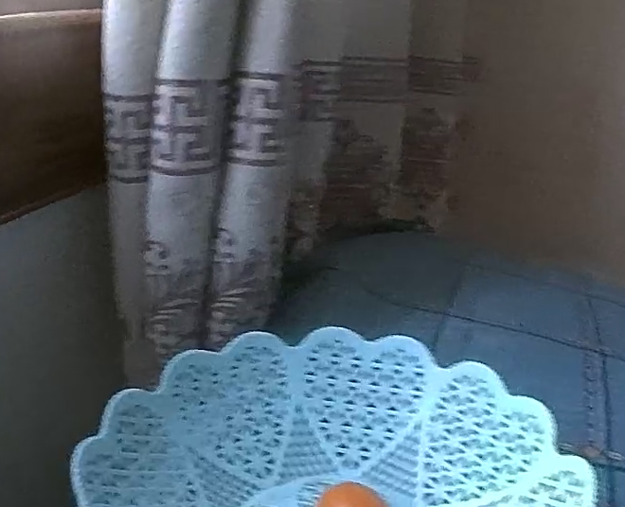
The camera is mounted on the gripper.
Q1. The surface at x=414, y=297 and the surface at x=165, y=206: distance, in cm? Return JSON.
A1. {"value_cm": 23.5}

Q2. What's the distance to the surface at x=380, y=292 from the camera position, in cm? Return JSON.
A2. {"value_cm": 45.9}

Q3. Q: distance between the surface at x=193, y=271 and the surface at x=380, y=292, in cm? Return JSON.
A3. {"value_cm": 18.6}

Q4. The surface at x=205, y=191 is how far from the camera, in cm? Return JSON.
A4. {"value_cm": 30.5}

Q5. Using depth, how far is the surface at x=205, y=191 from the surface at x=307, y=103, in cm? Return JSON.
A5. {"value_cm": 17.5}

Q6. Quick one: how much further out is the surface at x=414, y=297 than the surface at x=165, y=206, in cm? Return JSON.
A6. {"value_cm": 16.3}

